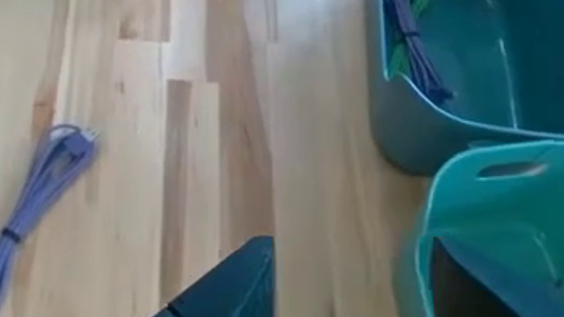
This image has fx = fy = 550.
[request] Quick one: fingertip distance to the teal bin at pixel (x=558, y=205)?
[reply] 15.4 inches
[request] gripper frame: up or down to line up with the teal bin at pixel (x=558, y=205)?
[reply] down
